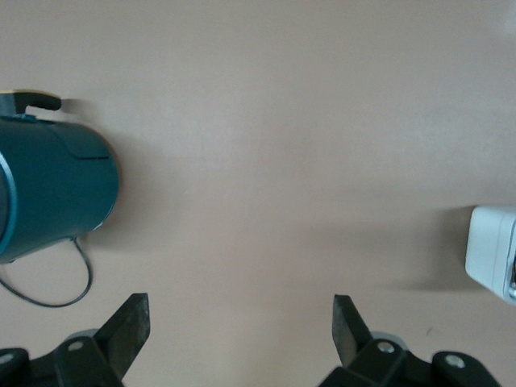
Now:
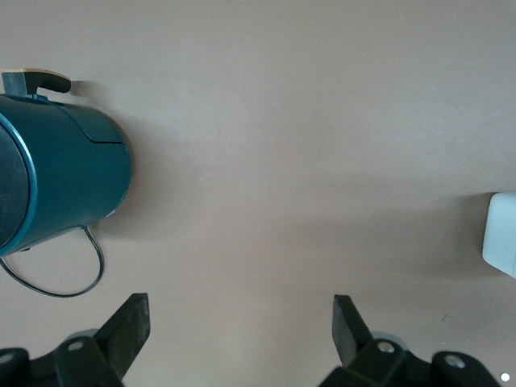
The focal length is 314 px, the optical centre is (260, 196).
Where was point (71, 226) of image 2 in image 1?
[59, 238]
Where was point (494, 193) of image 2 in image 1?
[475, 207]
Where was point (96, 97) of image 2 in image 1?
[86, 114]
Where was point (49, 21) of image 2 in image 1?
[42, 43]
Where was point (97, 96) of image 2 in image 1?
[87, 113]
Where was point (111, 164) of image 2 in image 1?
[97, 179]
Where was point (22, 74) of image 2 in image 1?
[12, 95]
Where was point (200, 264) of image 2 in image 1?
[185, 276]
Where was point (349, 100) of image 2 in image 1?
[329, 115]
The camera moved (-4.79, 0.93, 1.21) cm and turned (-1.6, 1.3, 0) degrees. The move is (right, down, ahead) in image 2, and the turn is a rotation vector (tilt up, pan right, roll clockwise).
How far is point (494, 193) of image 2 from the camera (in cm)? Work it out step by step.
Same point in image 1: (475, 207)
Lens distortion: small
Without the rotation = (475, 207) rotated by (1.6, -1.3, 0) degrees = (465, 198)
Shift in x = 465 − 494 = -29 px
Pixels from centre = 465 − 260 = 205 px
Depth = (focal length × move right − pixels from centre × move ahead) ÷ shift = (314 × (-4.79) − 205 × 1.21) ÷ (-29) = (-1504.06 − 248.05) ÷ (-29) = -1752.11 ÷ (-29) = 60.4 cm
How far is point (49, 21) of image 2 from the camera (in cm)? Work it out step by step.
Same point in image 1: (42, 43)
Lens distortion: small
Without the rotation = (42, 43) rotated by (1.6, -1.3, 0) degrees = (28, 29)
Shift in x = 28 − 49 = -21 px
Pixels from centre = 28 − 260 = -232 px
Depth = (focal length × move right − pixels from centre × move ahead) ÷ shift = (314 × (-4.79) − (-232) × 1.21) ÷ (-21) = (-1504.06 − (-280.72)) ÷ (-21) = -1223.34 ÷ (-21) = 58.3 cm
